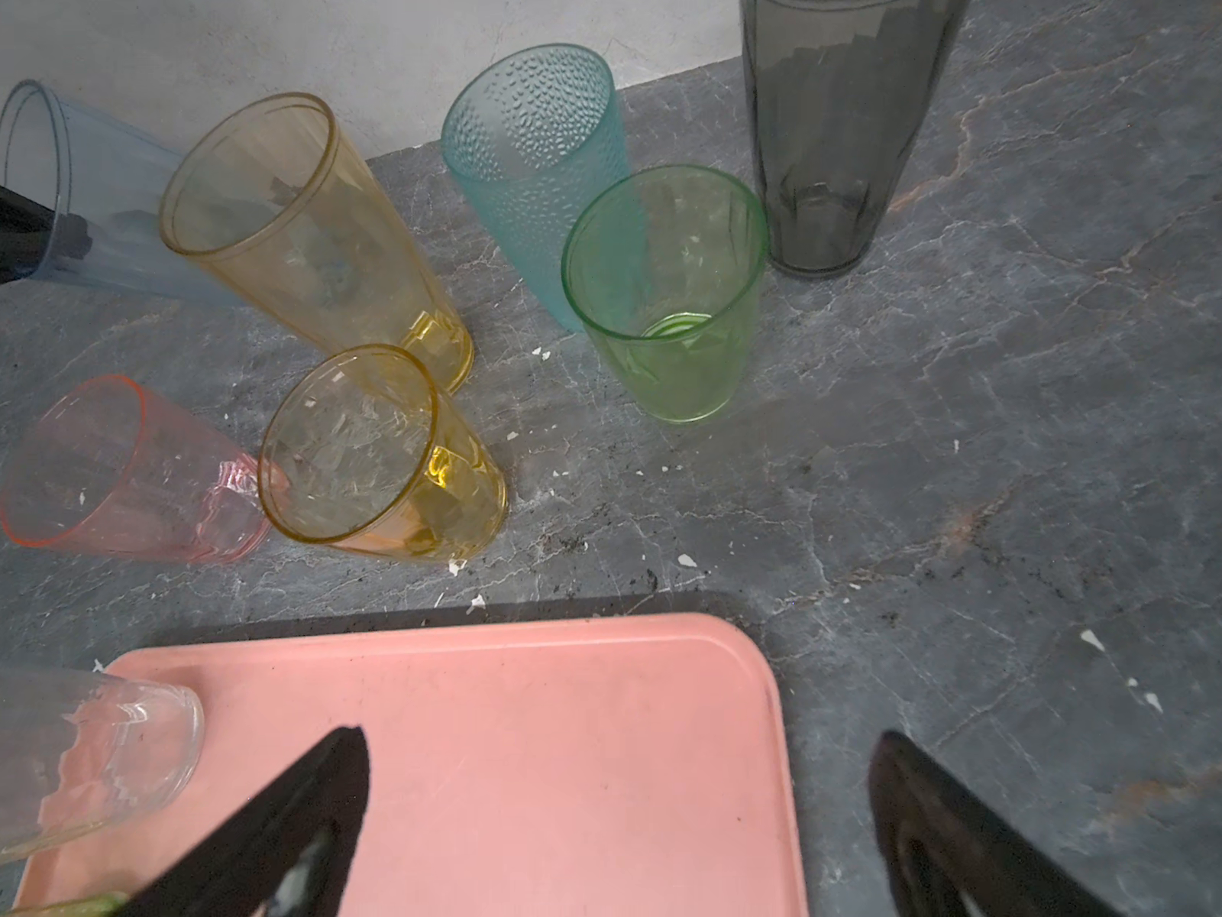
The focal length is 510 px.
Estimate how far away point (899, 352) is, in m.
0.26
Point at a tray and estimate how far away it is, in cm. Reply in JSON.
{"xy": [580, 781], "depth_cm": 22.4}
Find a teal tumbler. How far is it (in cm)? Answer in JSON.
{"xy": [514, 141], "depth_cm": 25.5}
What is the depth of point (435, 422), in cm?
20.1
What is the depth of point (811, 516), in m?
0.24
